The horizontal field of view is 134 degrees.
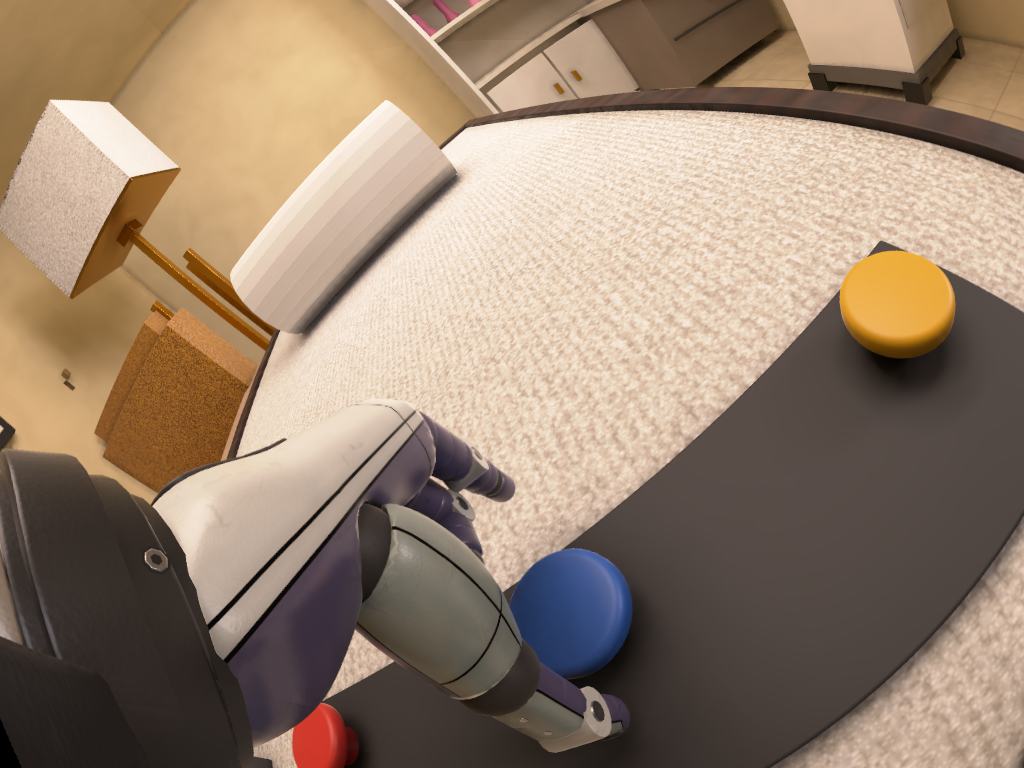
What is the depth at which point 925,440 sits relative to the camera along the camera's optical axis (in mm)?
109

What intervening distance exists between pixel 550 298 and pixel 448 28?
2.656 meters

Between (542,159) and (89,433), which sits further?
(89,433)

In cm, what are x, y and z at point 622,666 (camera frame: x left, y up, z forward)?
(-4.2, -10.8, 14.0)

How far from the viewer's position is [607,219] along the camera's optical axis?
366 millimetres

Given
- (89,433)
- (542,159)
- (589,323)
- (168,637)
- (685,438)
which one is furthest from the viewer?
(89,433)

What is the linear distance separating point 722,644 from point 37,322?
123.94 inches

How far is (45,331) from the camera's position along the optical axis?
58.31 inches

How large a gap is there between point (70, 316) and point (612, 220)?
316.3 centimetres

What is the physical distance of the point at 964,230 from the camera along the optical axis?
0.134 m

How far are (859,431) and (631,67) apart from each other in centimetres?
314.0

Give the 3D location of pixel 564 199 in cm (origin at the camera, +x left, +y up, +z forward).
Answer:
(-5.8, 20.2, 44.9)

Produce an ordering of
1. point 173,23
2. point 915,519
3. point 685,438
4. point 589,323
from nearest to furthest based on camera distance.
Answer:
point 915,519 < point 685,438 < point 589,323 < point 173,23

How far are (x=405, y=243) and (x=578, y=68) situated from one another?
7.938 feet

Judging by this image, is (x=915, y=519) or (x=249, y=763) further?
(x=915, y=519)

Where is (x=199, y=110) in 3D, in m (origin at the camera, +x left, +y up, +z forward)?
(2.200, 1.925, 2.103)

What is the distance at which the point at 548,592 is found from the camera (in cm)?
15.4

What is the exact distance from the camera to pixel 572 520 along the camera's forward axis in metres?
0.214

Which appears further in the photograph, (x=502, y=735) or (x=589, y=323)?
(x=589, y=323)

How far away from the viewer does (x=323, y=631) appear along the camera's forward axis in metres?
0.055

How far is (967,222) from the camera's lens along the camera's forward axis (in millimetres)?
133

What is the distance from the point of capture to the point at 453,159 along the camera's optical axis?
1083 mm

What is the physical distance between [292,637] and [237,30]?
3609mm
